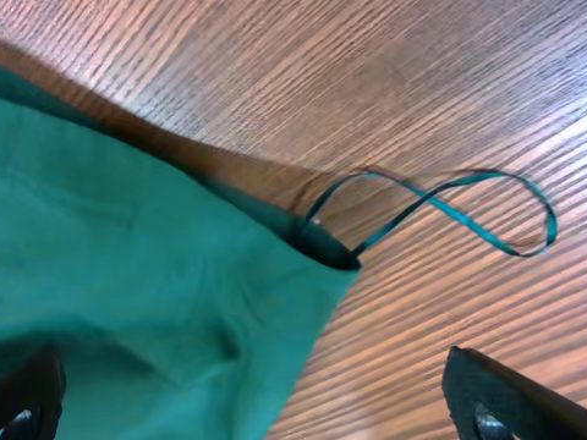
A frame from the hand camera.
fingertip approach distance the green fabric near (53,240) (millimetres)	111
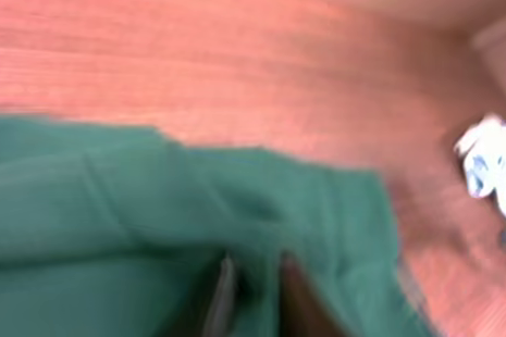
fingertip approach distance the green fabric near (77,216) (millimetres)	57
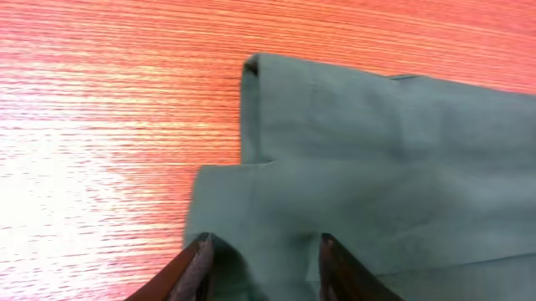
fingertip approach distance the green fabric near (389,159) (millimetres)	46
